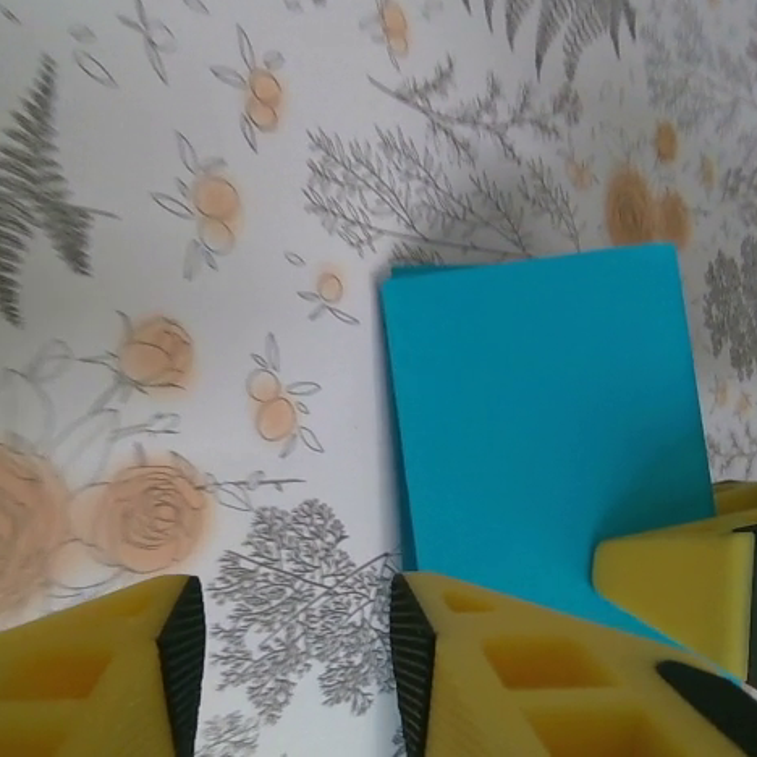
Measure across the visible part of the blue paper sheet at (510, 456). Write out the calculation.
Actual size ≈ 8.6 cm
Edge pixels: (403, 466), (703, 438)
Size in the image = √((703 - 403)² + (466 - 438)²) = 301 px
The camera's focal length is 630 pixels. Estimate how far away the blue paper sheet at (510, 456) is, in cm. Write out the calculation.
Distance from the camera = focal length · actual size / size in the image = 630 · 8.6 / 301 = 18.0 cm
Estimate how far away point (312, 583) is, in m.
0.180
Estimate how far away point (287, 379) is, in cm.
17.7
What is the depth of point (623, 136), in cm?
28.4
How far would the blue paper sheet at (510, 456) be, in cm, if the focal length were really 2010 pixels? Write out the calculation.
Distance from the camera = focal length · actual size / size in the image = 2010 · 8.6 / 301 = 57.4 cm
